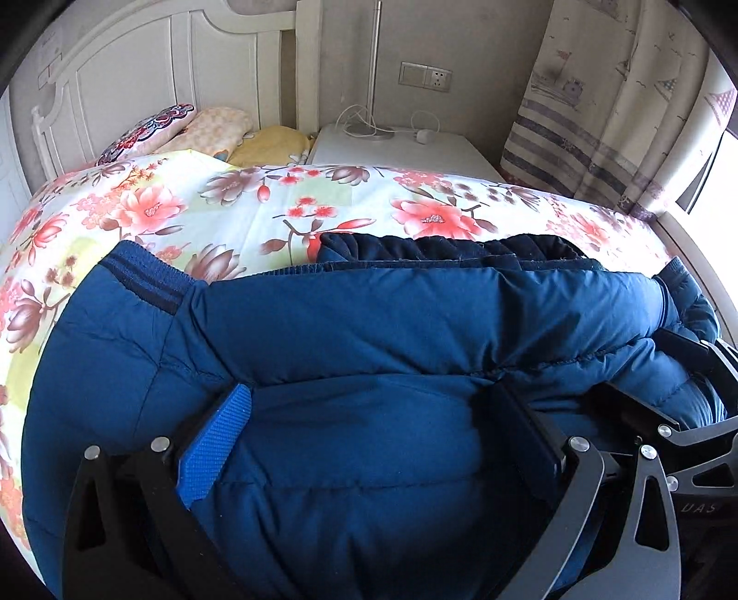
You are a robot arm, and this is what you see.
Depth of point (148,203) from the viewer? Somewhere near 217 millimeters.
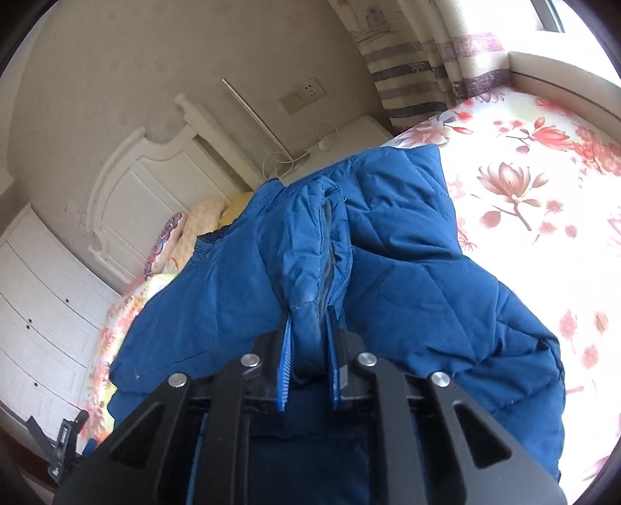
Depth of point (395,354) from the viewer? Somewhere near 92 millimeters.
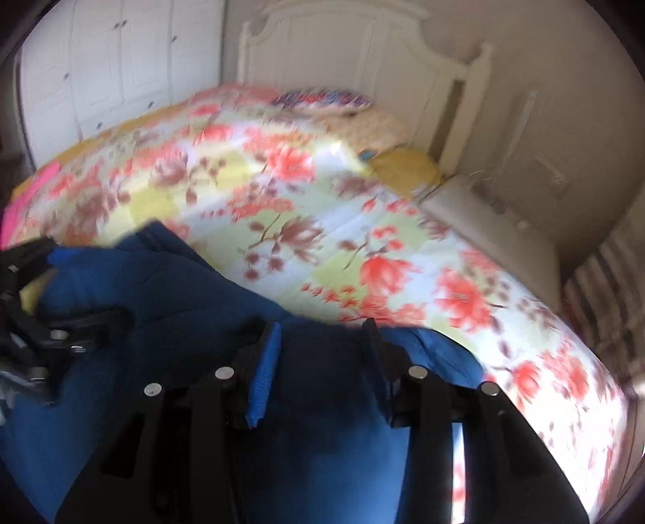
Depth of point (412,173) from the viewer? Somewhere near 748 millimeters.
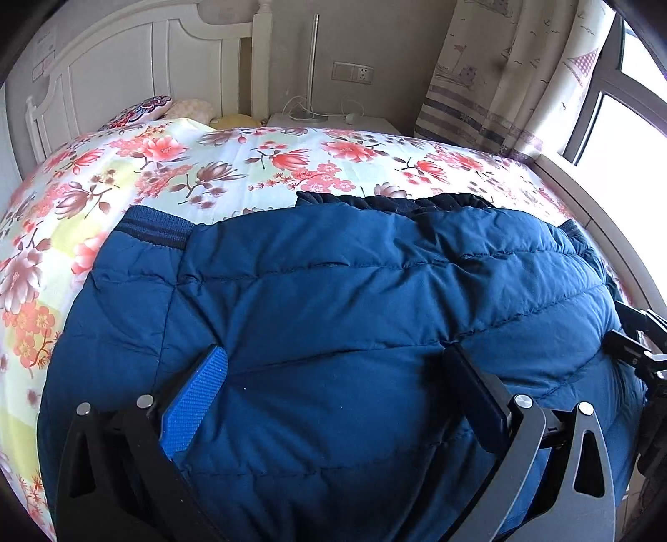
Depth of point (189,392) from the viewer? Somewhere near 76 millimeters.
